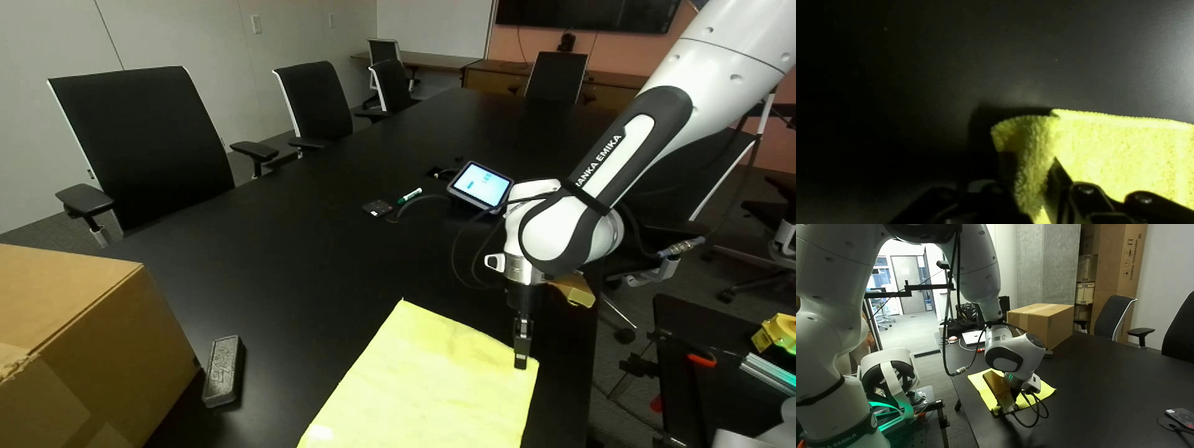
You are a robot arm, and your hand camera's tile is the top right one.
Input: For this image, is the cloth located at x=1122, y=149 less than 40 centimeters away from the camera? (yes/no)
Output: yes
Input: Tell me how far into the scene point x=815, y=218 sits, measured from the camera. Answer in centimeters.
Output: 13.5 centimeters
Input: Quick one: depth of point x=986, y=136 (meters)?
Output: 0.169 meters
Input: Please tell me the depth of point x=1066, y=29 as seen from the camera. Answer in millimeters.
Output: 185 millimeters
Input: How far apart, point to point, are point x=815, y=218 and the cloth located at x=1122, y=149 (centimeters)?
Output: 16.7 centimeters
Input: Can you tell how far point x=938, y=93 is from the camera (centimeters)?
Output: 15.5 centimeters
